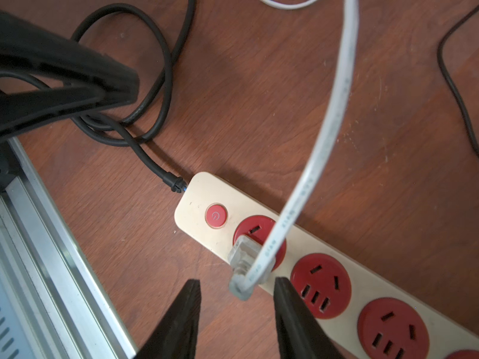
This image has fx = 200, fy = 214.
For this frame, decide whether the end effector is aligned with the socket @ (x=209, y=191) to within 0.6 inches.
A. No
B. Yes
A. No

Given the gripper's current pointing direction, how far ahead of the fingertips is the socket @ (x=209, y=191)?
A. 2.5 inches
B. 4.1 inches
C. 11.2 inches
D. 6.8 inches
A. 2.5 inches

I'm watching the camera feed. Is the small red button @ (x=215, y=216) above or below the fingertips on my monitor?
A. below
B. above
B. above

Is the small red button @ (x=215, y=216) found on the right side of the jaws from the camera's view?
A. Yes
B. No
B. No

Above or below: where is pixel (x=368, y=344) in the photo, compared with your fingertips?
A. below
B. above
A. below

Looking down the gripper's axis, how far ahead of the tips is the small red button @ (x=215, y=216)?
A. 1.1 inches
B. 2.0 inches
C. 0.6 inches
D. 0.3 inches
B. 2.0 inches

